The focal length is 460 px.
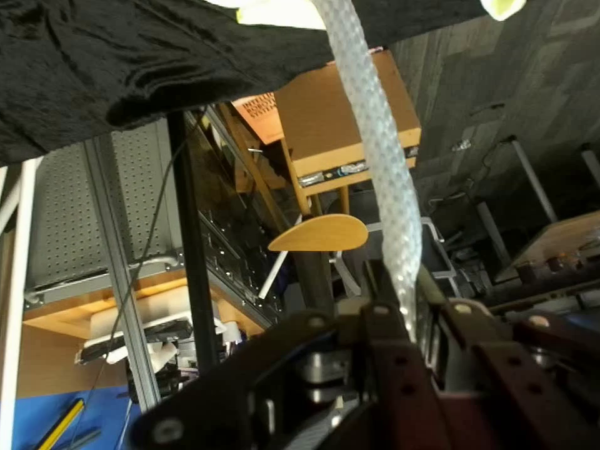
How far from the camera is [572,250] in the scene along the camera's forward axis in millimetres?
3279

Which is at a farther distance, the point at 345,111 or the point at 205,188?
the point at 205,188

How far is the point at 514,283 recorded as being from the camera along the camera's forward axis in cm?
509.9

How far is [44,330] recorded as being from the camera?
4.980 ft

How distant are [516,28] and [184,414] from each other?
2.447 metres

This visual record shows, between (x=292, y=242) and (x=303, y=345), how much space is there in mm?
1603

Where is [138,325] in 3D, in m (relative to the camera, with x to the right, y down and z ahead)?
(-0.423, 0.265, 1.215)

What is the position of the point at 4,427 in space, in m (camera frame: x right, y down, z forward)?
(-0.804, 0.554, 1.272)

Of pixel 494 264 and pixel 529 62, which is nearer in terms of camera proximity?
pixel 529 62

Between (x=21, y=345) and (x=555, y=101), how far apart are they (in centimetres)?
297.0

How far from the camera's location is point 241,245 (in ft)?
7.033

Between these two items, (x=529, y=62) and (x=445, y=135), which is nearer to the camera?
(x=529, y=62)

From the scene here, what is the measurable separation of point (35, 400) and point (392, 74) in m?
1.610

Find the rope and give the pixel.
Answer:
(374, 119)

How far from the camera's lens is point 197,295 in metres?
0.592

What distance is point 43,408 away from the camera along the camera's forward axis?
1.659 m

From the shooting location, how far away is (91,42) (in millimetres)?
613

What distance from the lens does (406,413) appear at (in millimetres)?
80
